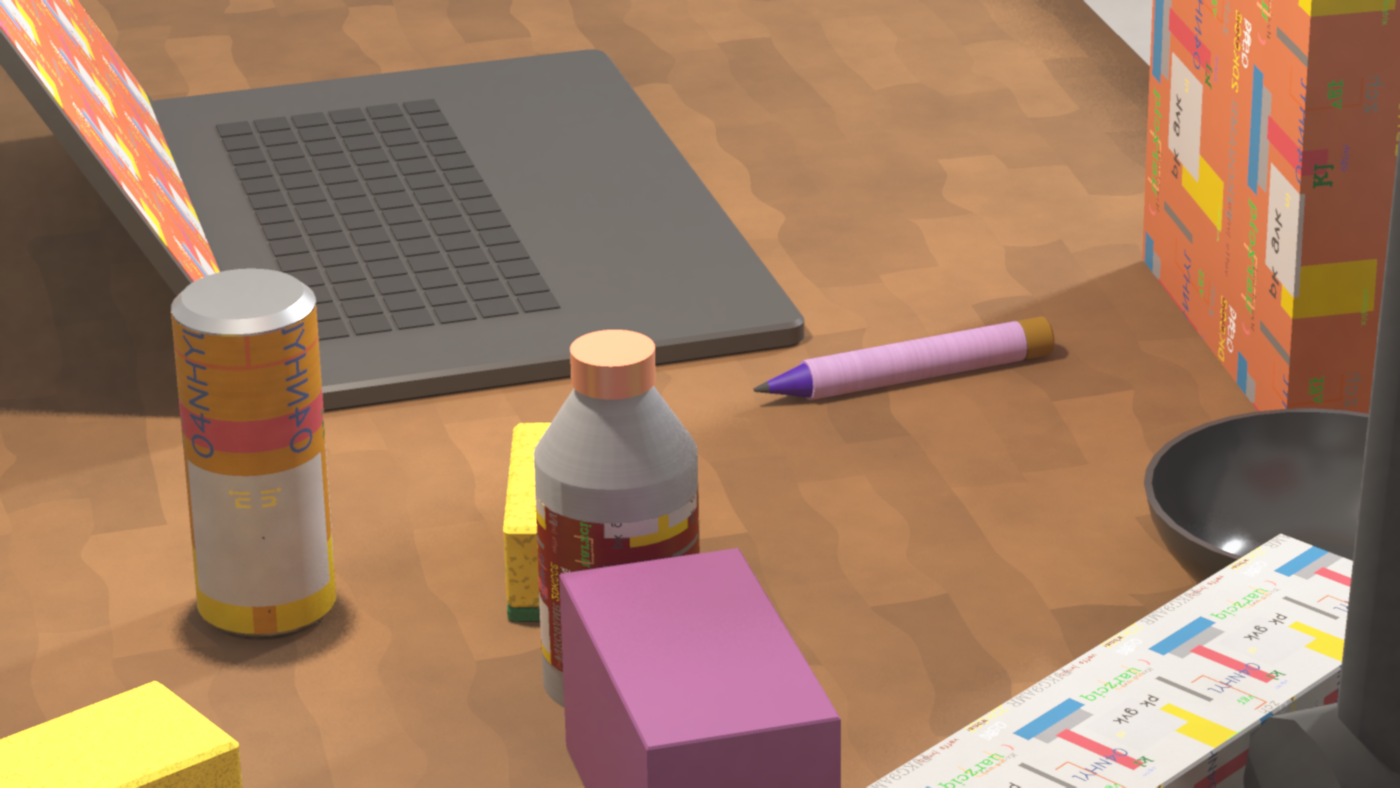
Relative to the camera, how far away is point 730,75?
6.260ft

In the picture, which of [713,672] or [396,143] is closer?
[713,672]

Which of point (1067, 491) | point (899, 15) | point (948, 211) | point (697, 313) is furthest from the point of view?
point (899, 15)

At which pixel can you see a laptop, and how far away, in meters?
(416, 208), 1.727 meters

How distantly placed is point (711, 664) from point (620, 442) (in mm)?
104

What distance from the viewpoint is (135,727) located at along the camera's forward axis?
125.9cm

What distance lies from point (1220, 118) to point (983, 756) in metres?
0.61

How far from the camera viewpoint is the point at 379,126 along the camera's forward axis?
181.8 centimetres

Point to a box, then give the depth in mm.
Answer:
(689, 681), 1215 mm

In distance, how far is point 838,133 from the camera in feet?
6.02

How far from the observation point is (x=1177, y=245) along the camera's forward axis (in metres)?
1.63

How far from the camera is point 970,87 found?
188.7 cm

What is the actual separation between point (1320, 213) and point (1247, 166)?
0.205 feet

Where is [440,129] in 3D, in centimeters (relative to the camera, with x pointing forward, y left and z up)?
(181.3, 12.8, 13.1)

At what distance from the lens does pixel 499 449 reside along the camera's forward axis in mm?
1527

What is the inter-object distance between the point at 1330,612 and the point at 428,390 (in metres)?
0.59

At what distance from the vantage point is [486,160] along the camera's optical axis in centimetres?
177.8

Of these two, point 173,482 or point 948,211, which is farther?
point 948,211

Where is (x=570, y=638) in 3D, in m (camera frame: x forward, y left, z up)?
(1.279, 0.045, -0.085)
